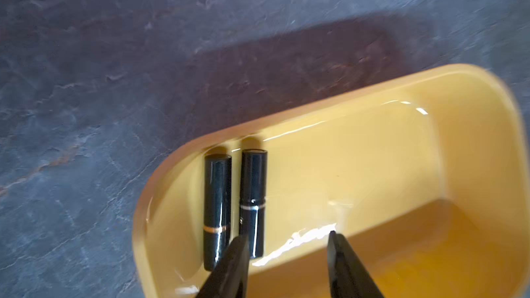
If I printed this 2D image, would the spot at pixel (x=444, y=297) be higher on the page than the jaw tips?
No.
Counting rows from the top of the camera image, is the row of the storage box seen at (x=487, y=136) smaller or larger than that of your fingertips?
Smaller.
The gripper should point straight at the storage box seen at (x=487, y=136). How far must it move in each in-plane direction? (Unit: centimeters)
Right 14.8 cm, up 0.4 cm.
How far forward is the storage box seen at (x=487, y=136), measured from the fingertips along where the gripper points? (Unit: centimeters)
~7.9 cm.
